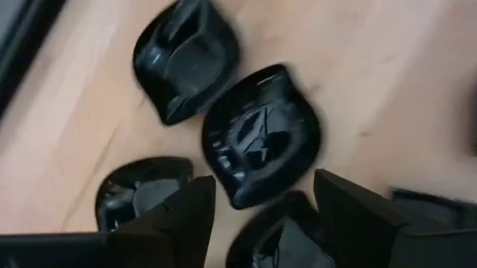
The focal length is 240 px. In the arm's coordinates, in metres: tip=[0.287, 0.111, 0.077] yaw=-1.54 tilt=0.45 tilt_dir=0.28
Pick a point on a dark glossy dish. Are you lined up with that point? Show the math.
Dark glossy dish: at (262, 129)
Spot straight below the gripper: (265, 170)
Offset right in the picture ≈ -0.002 m
Offset up in the picture ≈ 0.029 m
Picture right, in the arm's axes = (cos(yaw), sin(yaw)) = (cos(-1.54), sin(-1.54)) = (0.031, -1.000)
Picture up, in the arm's axes = (-sin(yaw), cos(yaw)) = (1.000, 0.031)
Move = offset right · picture right + offset up · picture up = -0.002 · (0.031, -1.000) + 0.029 · (1.000, 0.031) = (0.029, 0.003) m
Goal = tip + move = (0.287, 0.111) + (0.029, 0.003) = (0.316, 0.114) m
Distance to move = √(0.029² + 0.003²) = 0.029 m
Lined up (within 0.02 m)? 0.029 ≥ 0.02, so no
